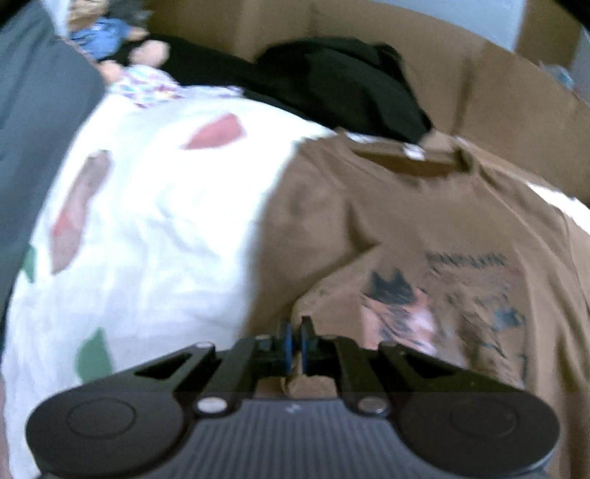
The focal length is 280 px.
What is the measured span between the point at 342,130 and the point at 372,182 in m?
0.094

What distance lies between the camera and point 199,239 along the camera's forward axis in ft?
0.856

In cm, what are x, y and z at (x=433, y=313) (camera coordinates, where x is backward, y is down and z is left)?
(-23.5, 5.1, -13.3)

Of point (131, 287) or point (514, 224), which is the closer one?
point (131, 287)

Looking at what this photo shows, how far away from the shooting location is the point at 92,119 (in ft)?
0.844

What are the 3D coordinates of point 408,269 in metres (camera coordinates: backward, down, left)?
(-0.257, 0.010, -0.113)

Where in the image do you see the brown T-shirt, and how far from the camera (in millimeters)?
(406, 228), 280 millimeters

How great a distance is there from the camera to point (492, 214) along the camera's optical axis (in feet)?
0.956

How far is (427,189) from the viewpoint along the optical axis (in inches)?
12.04

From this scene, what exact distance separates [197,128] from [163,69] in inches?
10.58

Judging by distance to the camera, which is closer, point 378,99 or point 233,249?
point 233,249

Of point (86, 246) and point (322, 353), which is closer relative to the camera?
point (322, 353)

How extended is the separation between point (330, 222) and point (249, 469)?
252mm

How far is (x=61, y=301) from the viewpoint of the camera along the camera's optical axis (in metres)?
0.236

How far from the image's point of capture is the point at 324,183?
0.295 metres

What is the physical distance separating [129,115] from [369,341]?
1.367ft

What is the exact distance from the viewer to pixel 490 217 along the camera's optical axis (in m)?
0.289

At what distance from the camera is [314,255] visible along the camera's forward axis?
0.258 meters
